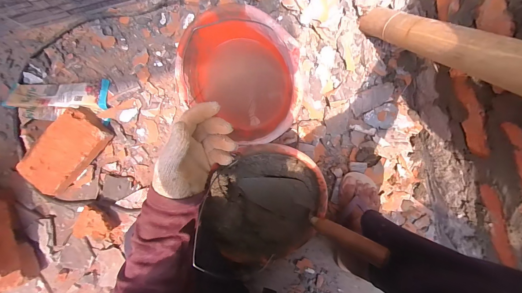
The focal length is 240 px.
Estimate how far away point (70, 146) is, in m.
0.561
